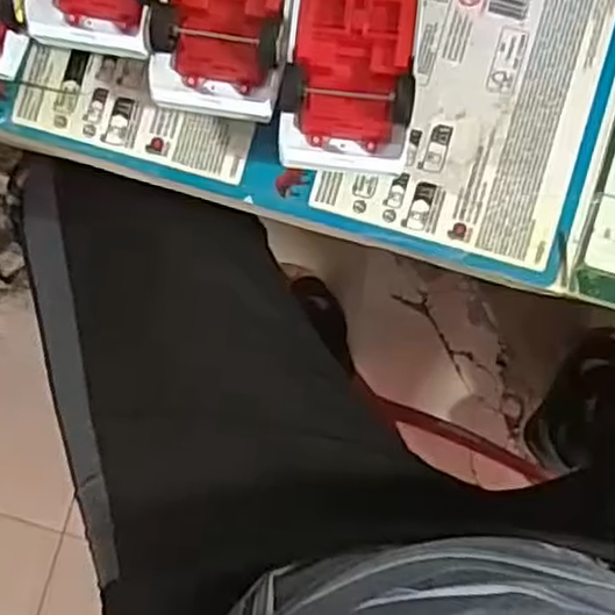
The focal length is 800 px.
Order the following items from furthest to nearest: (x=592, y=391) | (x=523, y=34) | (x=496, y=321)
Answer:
(x=496, y=321)
(x=592, y=391)
(x=523, y=34)

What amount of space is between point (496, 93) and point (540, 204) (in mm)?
53

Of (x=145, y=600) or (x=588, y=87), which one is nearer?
(x=588, y=87)

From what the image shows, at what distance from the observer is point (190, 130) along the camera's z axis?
36.0cm

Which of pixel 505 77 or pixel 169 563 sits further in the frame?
pixel 169 563

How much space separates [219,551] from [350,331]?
629mm

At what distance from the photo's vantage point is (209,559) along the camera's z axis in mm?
462

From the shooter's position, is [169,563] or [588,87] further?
[169,563]

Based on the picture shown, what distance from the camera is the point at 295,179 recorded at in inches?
14.03

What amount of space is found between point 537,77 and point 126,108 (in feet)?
0.61

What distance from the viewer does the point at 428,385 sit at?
107.7cm

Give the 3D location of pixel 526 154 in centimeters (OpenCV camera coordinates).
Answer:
(9.7, -6.8, 35.1)

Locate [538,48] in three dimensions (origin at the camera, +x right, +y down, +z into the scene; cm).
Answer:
(10.3, -11.5, 34.9)

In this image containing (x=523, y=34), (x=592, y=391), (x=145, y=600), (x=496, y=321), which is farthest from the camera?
(x=496, y=321)

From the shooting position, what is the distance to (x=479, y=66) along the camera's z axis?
1.151ft

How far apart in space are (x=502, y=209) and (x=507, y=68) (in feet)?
0.21

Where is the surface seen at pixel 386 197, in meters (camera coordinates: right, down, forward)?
(0.035, -0.050, 0.355)

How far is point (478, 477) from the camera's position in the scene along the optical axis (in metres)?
1.08

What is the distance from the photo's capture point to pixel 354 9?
32.5 centimetres

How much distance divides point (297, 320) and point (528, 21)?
236 mm

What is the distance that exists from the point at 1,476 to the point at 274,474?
0.74 m

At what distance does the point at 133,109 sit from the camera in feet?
1.18

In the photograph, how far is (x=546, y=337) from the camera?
1055 mm
